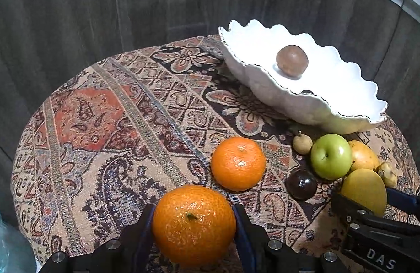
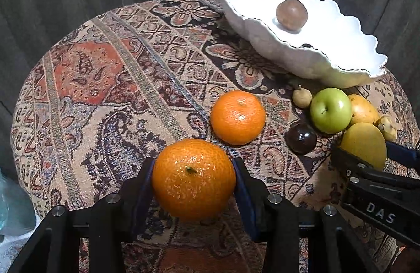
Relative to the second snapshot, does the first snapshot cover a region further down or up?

up

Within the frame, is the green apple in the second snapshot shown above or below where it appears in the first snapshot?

above

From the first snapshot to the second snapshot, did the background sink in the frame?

no

